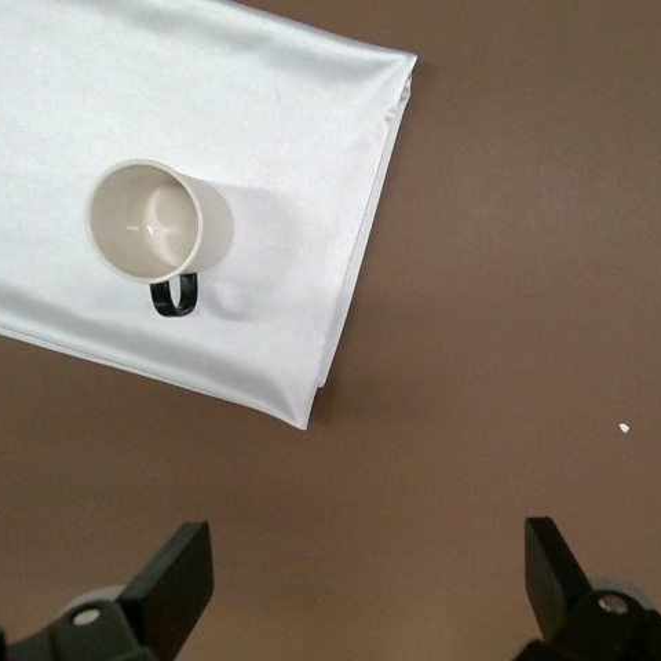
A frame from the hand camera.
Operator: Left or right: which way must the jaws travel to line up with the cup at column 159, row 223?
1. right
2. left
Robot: 2.
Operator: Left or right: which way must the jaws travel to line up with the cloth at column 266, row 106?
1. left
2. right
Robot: 1.
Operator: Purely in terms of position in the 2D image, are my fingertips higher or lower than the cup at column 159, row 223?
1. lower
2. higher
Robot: 1.
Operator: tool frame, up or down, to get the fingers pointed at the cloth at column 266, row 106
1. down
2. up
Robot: 2.
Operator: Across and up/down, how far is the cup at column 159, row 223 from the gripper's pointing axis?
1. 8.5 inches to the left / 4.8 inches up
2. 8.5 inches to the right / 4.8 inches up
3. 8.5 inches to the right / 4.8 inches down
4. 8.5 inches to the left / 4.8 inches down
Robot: 1.
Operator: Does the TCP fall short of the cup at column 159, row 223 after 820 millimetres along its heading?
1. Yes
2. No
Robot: 2.
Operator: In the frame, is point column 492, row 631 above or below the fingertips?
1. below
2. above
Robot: 1.
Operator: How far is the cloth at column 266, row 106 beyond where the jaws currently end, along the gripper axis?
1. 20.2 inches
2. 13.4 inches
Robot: 2.
